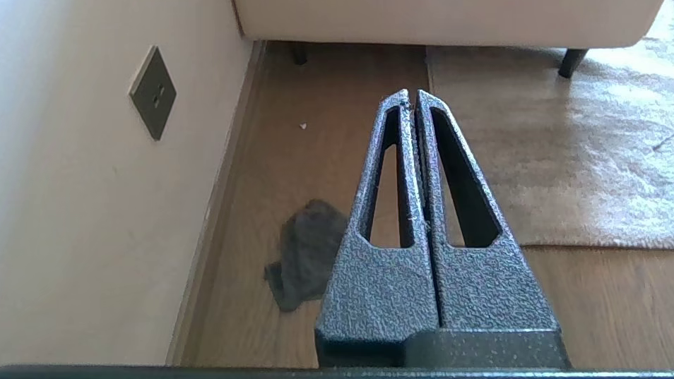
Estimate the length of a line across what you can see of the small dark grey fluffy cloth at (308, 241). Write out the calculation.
Physical size ~ 20.9 cm
Edge pixels: (283, 311), (323, 200)
Size in the image = sqrt((323 - 283)**2 + (311 - 200)**2) = 118 px
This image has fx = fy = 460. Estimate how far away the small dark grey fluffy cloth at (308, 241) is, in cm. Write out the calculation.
Depth = focal length * physical size / size in the image = 460 * 20.9 / 118 = 81.5 cm
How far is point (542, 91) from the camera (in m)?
1.07
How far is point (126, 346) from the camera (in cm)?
52.4
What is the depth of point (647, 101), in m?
1.06
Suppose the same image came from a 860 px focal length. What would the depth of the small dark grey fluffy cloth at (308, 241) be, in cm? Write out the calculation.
Depth = focal length * physical size / size in the image = 860 * 20.9 / 118 = 152.3 cm
